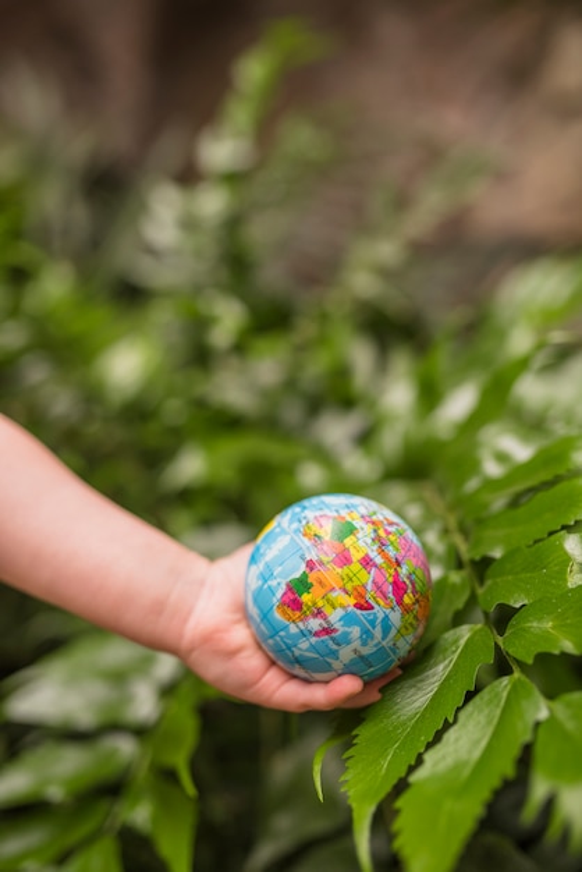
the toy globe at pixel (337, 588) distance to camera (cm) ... 46.3
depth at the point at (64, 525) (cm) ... 53.2
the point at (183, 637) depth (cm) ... 52.0
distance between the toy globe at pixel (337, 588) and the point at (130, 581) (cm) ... 10.3
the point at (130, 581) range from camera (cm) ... 52.2
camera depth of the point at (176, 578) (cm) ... 52.5
